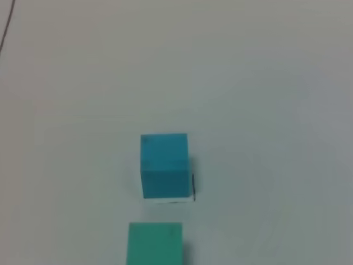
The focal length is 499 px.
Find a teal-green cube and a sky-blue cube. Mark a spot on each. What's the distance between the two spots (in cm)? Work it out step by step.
Teal-green cube: pixel (155, 258), depth ≈ 36.0 cm
Sky-blue cube: pixel (165, 164), depth ≈ 40.9 cm
Difference across the image ≈ 7.0 cm
Depth difference = 40.9 - 36.0 = 4.9 cm
Straight-line distance = √(difference across the image² + depth difference²) = √(7.0² + 4.9²) = 8.5 cm
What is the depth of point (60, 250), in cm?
40.6
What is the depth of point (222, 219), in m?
0.429
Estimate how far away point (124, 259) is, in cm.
40.2
